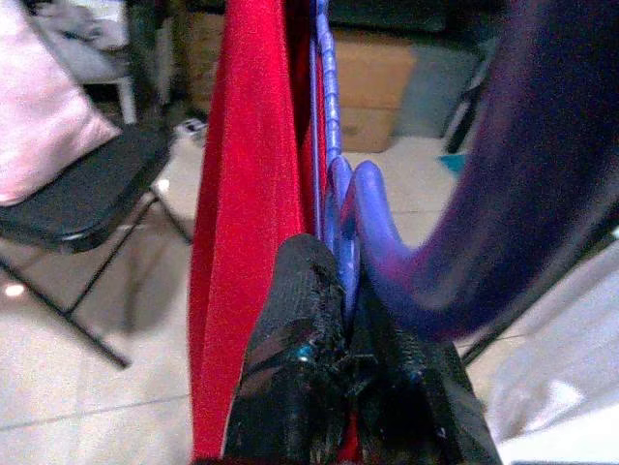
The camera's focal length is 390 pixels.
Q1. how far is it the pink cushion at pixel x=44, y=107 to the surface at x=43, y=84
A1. 4 centimetres

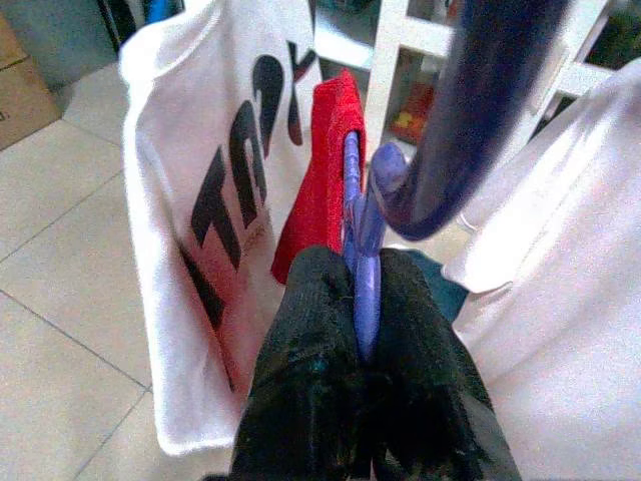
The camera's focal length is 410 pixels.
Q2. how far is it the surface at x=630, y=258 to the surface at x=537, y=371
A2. 13 centimetres

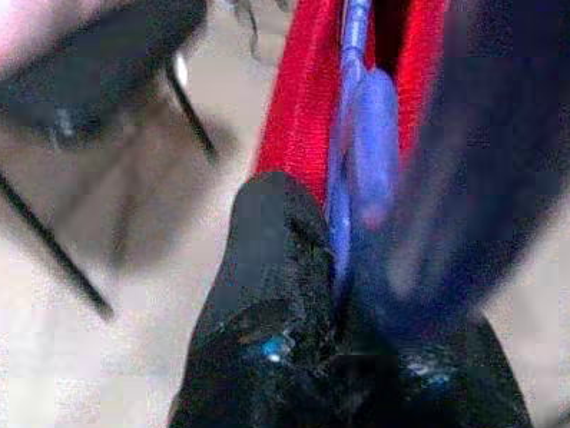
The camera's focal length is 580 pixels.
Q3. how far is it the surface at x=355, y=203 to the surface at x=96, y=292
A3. 91 centimetres

